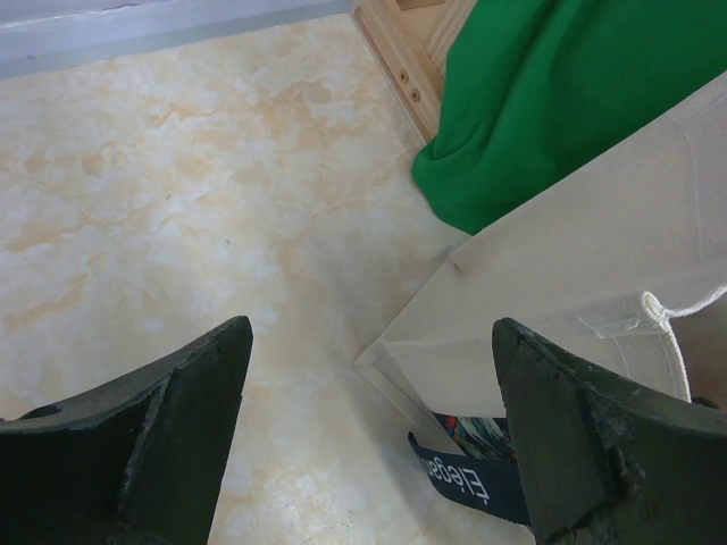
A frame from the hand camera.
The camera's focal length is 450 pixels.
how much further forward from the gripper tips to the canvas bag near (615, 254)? roughly 6.9 cm
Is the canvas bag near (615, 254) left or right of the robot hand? right
